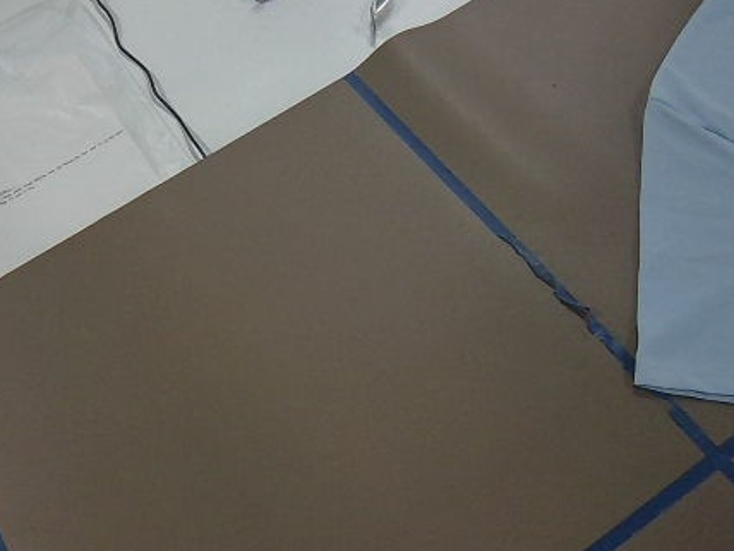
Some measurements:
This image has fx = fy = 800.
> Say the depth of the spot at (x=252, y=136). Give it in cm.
About 64.1 cm from the camera.
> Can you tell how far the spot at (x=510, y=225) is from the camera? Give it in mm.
Roughly 587 mm from the viewpoint.
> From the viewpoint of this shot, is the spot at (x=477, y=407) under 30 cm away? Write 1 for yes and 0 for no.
0
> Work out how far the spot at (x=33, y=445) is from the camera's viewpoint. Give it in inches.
Its depth is about 20.5 in.
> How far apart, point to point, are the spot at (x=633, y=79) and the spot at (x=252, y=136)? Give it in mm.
It comes to 305 mm.
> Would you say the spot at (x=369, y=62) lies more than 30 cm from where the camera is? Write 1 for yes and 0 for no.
1
